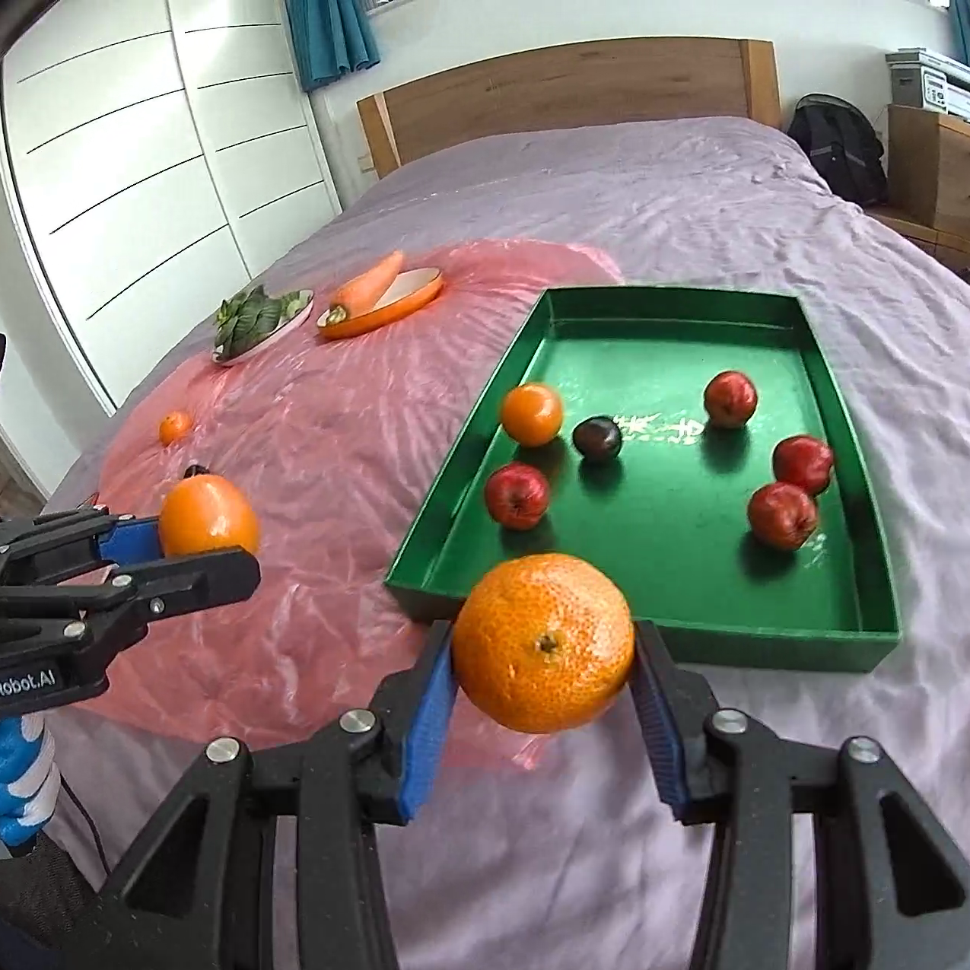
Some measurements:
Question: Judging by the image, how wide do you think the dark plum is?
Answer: about 2.7cm

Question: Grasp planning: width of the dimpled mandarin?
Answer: about 4.2cm

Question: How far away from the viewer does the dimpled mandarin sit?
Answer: about 10.1cm

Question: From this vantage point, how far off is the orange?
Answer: about 26.6cm

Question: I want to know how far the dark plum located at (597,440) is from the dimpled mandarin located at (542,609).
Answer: about 16.6cm

